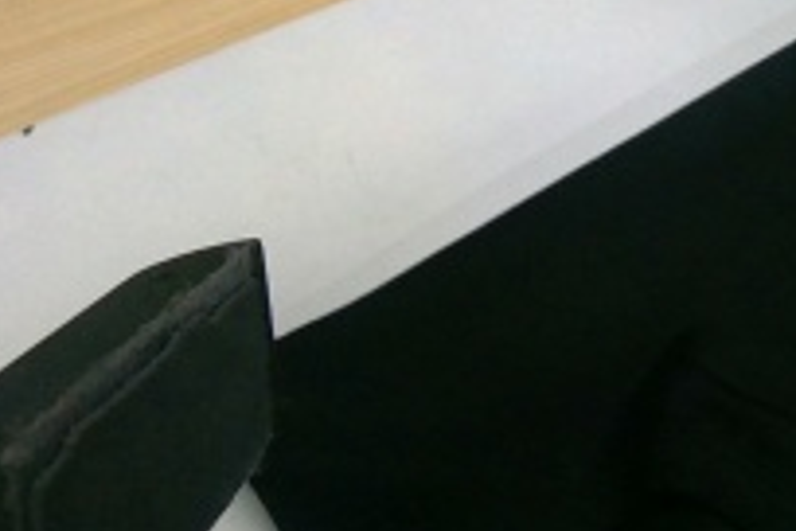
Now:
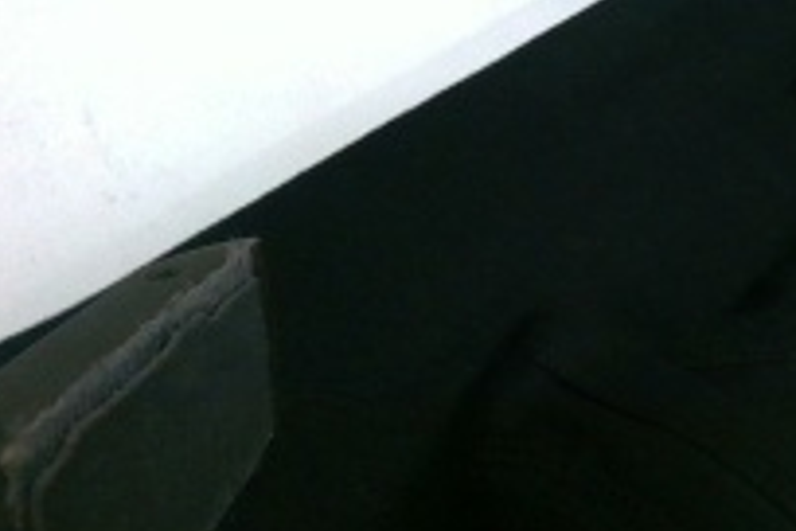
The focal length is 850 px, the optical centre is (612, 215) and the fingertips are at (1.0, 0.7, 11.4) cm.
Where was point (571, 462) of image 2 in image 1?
[729, 442]
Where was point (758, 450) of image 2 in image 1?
out of view
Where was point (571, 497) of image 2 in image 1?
[730, 468]
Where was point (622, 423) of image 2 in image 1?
[768, 415]
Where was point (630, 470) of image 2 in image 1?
[776, 450]
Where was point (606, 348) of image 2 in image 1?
[751, 358]
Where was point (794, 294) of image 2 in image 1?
out of view
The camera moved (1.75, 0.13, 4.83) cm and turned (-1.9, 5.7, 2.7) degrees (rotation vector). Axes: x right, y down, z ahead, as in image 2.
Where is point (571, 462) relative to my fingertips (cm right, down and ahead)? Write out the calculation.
Same point in image 1: (729, 442)
Lens distortion: small
Without the rotation = (729, 442) rotated by (1.9, -5.7, -2.7) degrees = (653, 406)
Shift in x = 653 − 571 = 82 px
Pixels from centre = 653 − 612 = 41 px
Depth = (focal length × move right − pixels from centre × move ahead) / shift = (850 × 1.75 − 41 × 4.83) / 82 = (1487.5 − 198.03) / 82 = 1289.47 / 82 = 15.7 cm
Right of the camera = (x − centre x) × depth / focal length = (571 − 612) × 15.7 / 850 = -0.8 cm
Down from the camera = (y − centre y) × depth / focal length = (462 − 215) × 15.7 / 850 = 4.6 cm
Offset = (right, down, depth) − fingertips = (-0.8, 4.6, 15.7) − (1.0, 0.7, 11.4) = (-1.8, 3.9, 4.3) cm
Would closing now pinch that exact spot? no
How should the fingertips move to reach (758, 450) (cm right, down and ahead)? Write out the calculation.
Same point in image 1: out of view, so can't triangulate
Depth ≈ 17.9 cm
Right of the camera = (x − centre x) × depth / focal length = (758 − 612) × 17.9 / 850 = 3.1 cm
Down from the camera = (y − centre y) × depth / focal length = (450 − 215) × 17.9 / 850 = 4.9 cm
Offset = (right, down, depth) − fingertips = (3.1, 4.9, 17.9) − (1.0, 0.7, 11.4) = (2.1, 4.2, 6.5) cm
Would closing now pinch that exact spot? no
